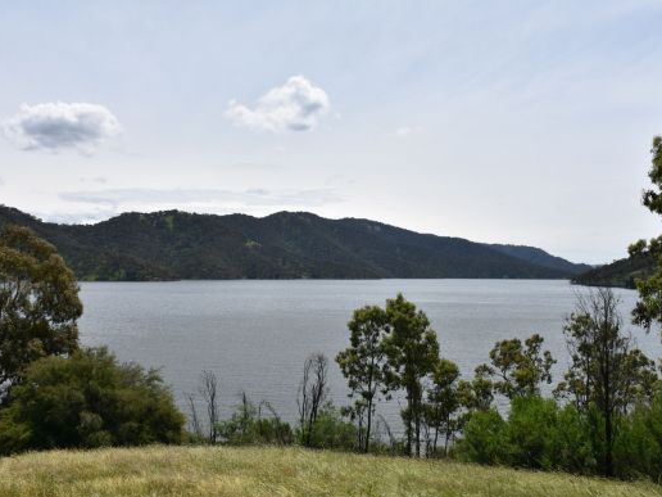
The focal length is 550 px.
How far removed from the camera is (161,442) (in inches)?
1376

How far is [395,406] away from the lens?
64.8 meters

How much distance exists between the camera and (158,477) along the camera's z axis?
46.8 ft

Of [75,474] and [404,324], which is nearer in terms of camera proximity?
[75,474]

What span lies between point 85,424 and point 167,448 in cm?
1114

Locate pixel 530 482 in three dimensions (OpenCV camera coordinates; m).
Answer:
(5.78, 6.76, 15.85)

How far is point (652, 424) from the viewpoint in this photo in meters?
22.3

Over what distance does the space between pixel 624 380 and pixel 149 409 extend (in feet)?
103

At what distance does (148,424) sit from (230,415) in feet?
82.7

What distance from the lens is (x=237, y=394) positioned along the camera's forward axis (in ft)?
212

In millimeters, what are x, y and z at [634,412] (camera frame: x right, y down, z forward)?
(15106, 8174, 27121)

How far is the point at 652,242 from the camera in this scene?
18.3 m

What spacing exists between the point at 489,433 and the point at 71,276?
106ft

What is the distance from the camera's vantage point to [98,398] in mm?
34534

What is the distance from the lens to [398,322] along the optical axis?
129 ft

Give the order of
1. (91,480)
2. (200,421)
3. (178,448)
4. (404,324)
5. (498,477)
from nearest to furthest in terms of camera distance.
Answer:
1. (91,480)
2. (498,477)
3. (178,448)
4. (404,324)
5. (200,421)

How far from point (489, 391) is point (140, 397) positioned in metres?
26.7

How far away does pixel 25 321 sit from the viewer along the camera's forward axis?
1585 inches

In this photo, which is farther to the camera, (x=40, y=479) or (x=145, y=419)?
(x=145, y=419)

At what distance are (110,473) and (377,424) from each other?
42.6 m

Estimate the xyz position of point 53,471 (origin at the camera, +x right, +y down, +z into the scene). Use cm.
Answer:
(-808, 650, 1622)

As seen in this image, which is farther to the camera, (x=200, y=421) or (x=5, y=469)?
(x=200, y=421)

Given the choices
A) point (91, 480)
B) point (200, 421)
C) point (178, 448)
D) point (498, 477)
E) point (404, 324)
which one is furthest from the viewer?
point (200, 421)
